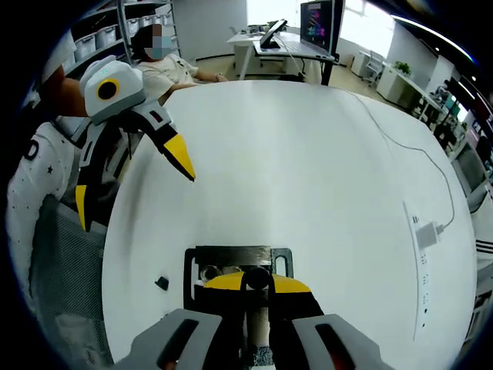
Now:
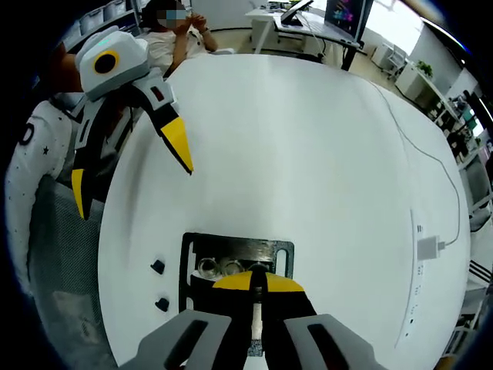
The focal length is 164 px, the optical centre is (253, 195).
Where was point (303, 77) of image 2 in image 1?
[286, 96]
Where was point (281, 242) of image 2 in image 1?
[279, 249]
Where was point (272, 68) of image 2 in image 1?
[257, 92]
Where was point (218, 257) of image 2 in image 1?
[220, 265]
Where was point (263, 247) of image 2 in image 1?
[261, 252]
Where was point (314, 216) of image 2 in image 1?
[309, 222]
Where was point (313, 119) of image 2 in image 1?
[298, 134]
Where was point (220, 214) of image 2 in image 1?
[219, 228]
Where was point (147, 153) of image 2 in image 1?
[146, 176]
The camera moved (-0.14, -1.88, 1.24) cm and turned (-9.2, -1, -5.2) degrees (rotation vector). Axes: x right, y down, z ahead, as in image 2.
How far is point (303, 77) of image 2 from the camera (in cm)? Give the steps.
Same point in image 1: (286, 96)
Lens distortion: too large to triangulate
Depth by eye ≈ 30.6 cm
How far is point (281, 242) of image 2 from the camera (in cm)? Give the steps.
Same point in image 1: (279, 249)
Lens distortion: small
With the camera's turn undone = (279, 249) rotated by (9.2, 1, 5.2) degrees = (277, 223)
Disparity in y = 223 − 242 = -19 px
Pixels from centre = 223 − 195 = 28 px
Depth = (focal length × move down − pixels from centre × move ahead) / disparity = (164 × (-1.88) − 28 × 1.24) / (-19) = (-308.32 − 34.72) / (-19) = -343.04 / (-19) = 18.1 cm
